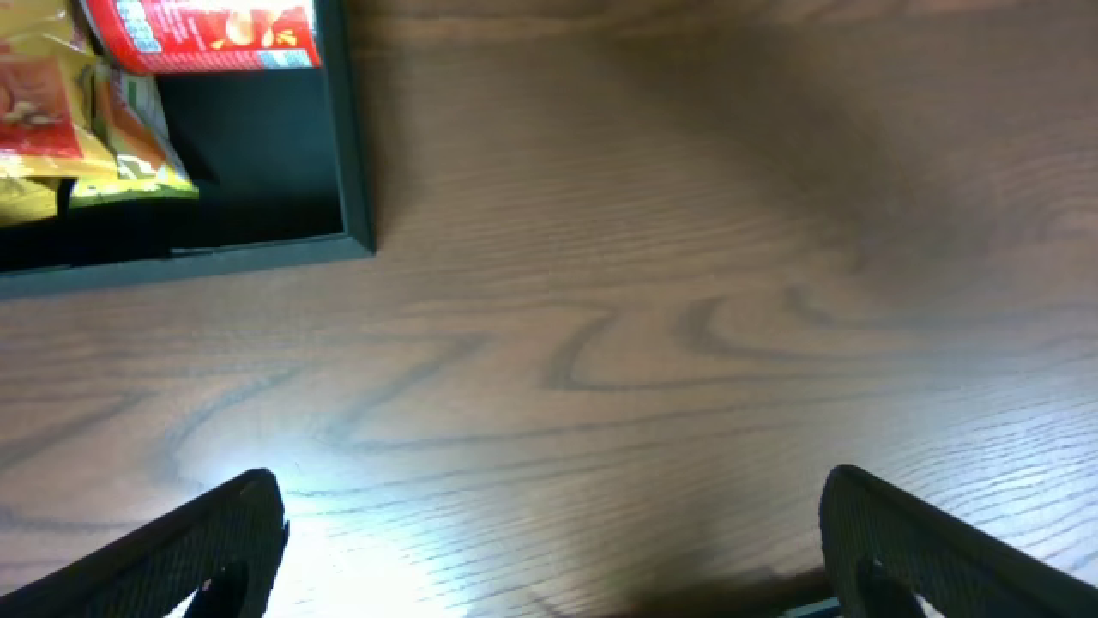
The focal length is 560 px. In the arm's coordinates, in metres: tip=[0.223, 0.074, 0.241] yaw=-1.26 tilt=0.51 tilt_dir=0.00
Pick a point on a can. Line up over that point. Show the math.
Can: at (162, 35)
Where the gripper would land: (477, 383)
Error right in the picture ≈ -0.154 m
Error up in the picture ≈ 0.172 m
Picture right, in the arm's axes = (cos(yaw), sin(yaw)) = (cos(-1.26), sin(-1.26)) = (0.306, -0.952)
Picture up, in the arm's axes = (-sin(yaw), cos(yaw)) = (0.952, 0.306)
Move = error right · picture right + error up · picture up = -0.154 · (0.306, -0.952) + 0.172 · (0.952, 0.306) = (0.117, 0.199) m
Goal = tip + move = (0.223, 0.074) + (0.117, 0.199) = (0.340, 0.273) m
Length of the move = √(0.117² + 0.199²) = 0.231 m
Lined up to begin with (within 0.02 m)? 0.231 ≥ 0.02, so no
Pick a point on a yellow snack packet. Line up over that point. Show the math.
Yellow snack packet: at (52, 146)
Where the gripper would land: (477, 383)
Error right in the picture ≈ -0.201 m
Error up in the picture ≈ 0.117 m
Picture right, in the arm's axes = (cos(yaw), sin(yaw)) = (cos(-1.26), sin(-1.26)) = (0.306, -0.952)
Picture up, in the arm's axes = (-sin(yaw), cos(yaw)) = (0.952, 0.306)
Move = error right · picture right + error up · picture up = -0.201 · (0.306, -0.952) + 0.117 · (0.952, 0.306) = (0.050, 0.227) m
Goal = tip + move = (0.223, 0.074) + (0.050, 0.227) = (0.273, 0.301) m
Length of the move = √(0.050² + 0.227²) = 0.232 m
Lined up to begin with (within 0.02 m)? 0.232 ≥ 0.02, so no
